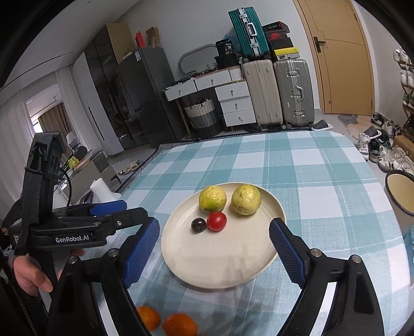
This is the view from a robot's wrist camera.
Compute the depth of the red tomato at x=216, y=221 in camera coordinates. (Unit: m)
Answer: 0.240 m, roughly.
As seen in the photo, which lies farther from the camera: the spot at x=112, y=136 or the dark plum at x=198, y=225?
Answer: The spot at x=112, y=136 lies farther out.
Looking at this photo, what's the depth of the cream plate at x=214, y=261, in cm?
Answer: It's 20.9 cm away.
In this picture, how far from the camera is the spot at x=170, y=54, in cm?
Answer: 168.4 cm, roughly.
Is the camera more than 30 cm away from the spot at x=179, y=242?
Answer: Nope
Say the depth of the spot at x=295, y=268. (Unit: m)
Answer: That's 0.069 m.
